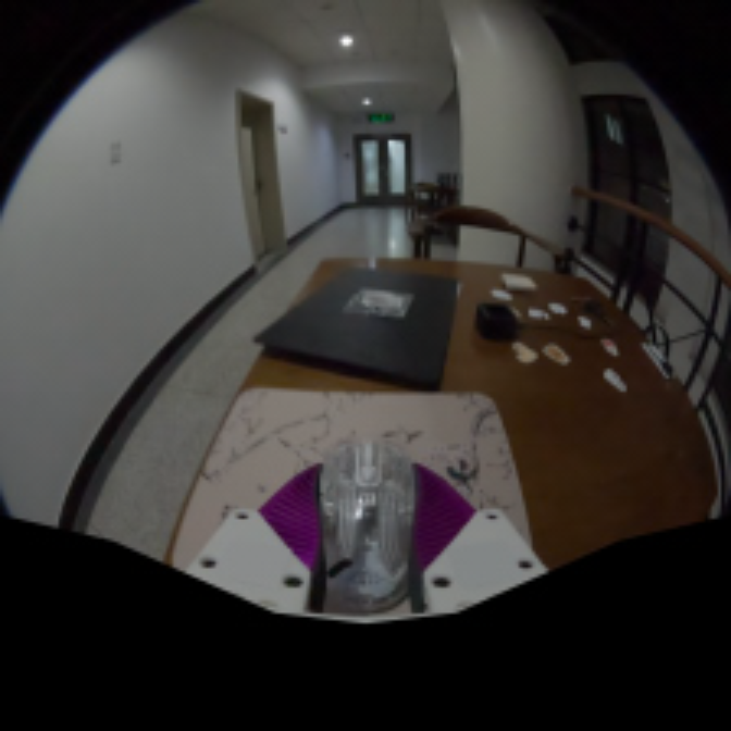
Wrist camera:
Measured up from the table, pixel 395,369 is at 0.016 metres.
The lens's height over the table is 0.201 metres.
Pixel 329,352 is 0.018 metres above the table.
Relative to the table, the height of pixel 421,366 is 0.015 metres.
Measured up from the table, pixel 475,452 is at 0.000 metres.
